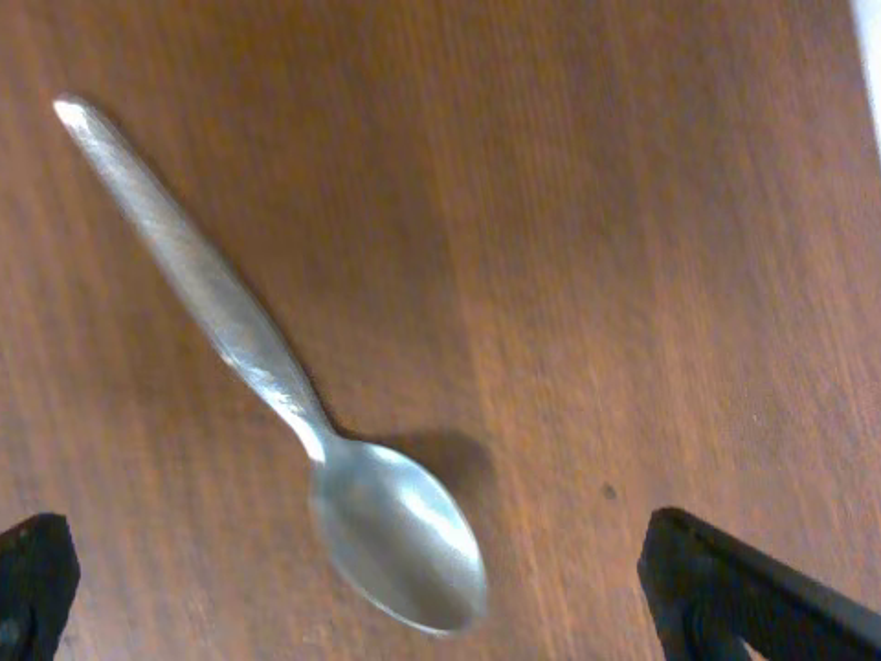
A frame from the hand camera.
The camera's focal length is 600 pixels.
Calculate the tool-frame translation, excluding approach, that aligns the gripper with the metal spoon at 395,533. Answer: 0.3 in to the right, 1.2 in down.
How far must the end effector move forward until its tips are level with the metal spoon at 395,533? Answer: Approximately 1.3 in.
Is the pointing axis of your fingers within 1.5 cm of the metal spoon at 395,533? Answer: no
